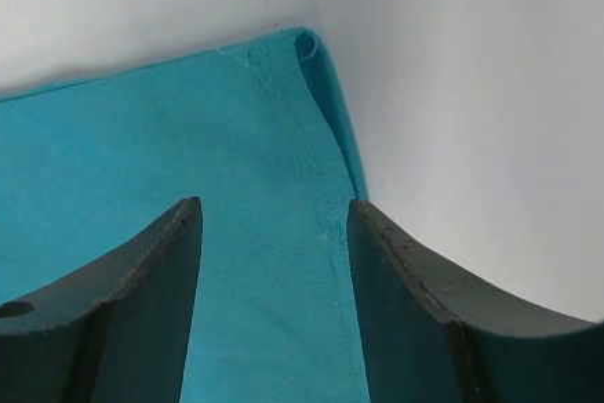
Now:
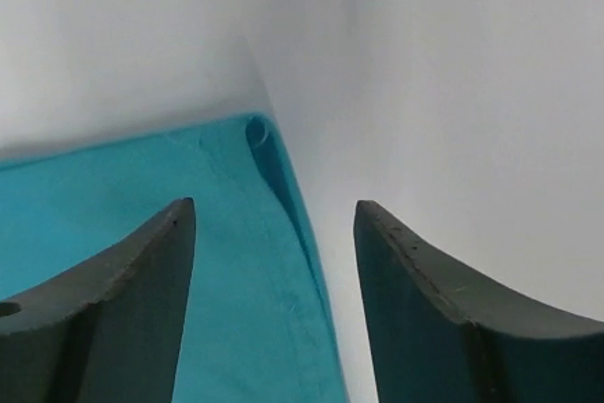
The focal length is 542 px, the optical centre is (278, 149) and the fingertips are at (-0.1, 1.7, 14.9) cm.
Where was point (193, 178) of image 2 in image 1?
[240, 95]
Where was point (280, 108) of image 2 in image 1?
[330, 20]
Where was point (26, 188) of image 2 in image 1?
[77, 109]
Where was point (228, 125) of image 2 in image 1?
[277, 39]
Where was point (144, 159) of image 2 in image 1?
[191, 76]
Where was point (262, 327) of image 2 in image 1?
[304, 259]
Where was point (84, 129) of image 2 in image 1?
[134, 48]
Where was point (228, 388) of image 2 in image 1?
[266, 324]
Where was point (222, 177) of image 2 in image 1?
[269, 92]
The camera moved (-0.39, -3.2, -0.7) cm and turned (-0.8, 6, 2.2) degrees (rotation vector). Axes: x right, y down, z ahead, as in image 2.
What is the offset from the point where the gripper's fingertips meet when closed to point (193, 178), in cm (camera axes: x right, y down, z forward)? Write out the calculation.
Match in image 1: (240, 95)
Lens distortion: small
Without the rotation = (240, 95) rotated by (0.8, -6, -2.2) degrees = (180, 89)
Disparity in y = 89 - 178 = -89 px
Pixels from centre = 89 - 149 = -60 px
Depth = (focal length * move down - pixels from centre * move ahead) / disparity = (542 * (-3.2) - (-60) * (-0.7)) / (-89) = (-1734.4 - 42) / (-89) = -1776.4 / (-89) = 20.0 cm
Right of the camera = (x - centre x) * depth / focal length = (193 - 278) * 20.0 / 542 = -3.1 cm
Down from the camera = (y - centre y) * depth / focal length = (178 - 149) * 20.0 / 542 = 1.1 cm
From the fingertips = (right, down, depth) - fingertips = (-3.1, 1.1, 20.0) - (-0.1, 1.7, 14.9) = (-3.0, -0.6, 5.1) cm
Is that point where the fingertips would close? no
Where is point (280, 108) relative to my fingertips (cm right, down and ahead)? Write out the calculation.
Match in image 1: (330, 20)
Lens distortion: small
Without the rotation = (330, 20) rotated by (0.8, -6, -2.2) degrees = (268, 12)
Disparity in y = 12 - 108 = -96 px
Pixels from centre = 12 - 149 = -137 px
Depth = (focal length * move down - pixels from centre * move ahead) / disparity = (542 * (-3.2) - (-137) * (-0.7)) / (-96) = (-1734.4 - 95.9) / (-96) = -1830.3 / (-96) = 19.1 cm
Right of the camera = (x - centre x) * depth / focal length = (280 - 278) * 19.1 / 542 = 0.1 cm
Down from the camera = (y - centre y) * depth / focal length = (108 - 149) * 19.1 / 542 = -1.4 cm
From the fingertips = (right, down, depth) - fingertips = (0.1, -1.4, 19.1) - (-0.1, 1.7, 14.9) = (0.2, -3.1, 4.2) cm
Is that point where the fingertips would close? no
